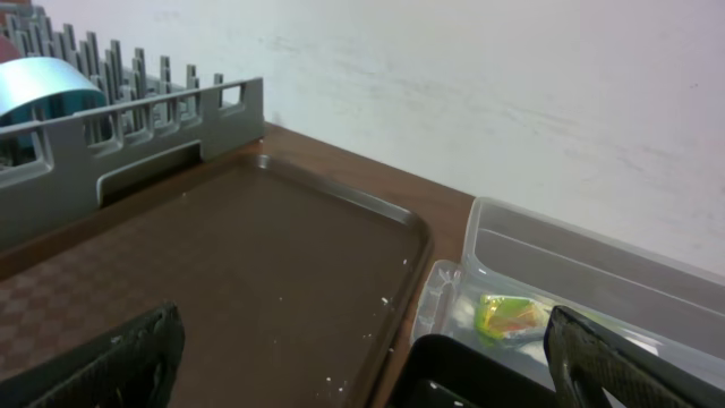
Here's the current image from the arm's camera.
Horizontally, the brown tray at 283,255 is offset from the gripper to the left.
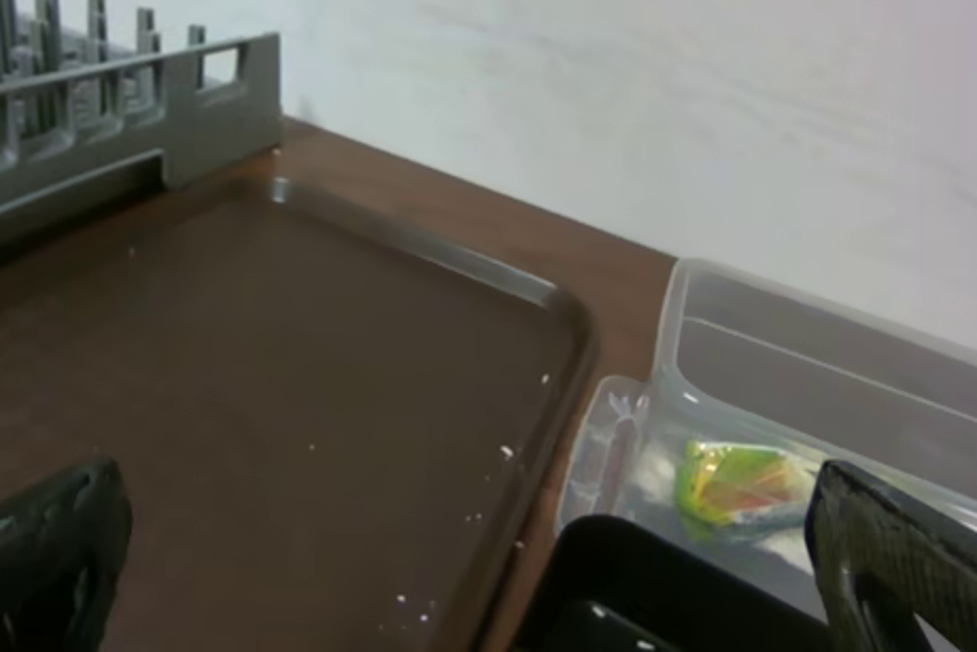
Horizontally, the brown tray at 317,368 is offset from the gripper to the left.
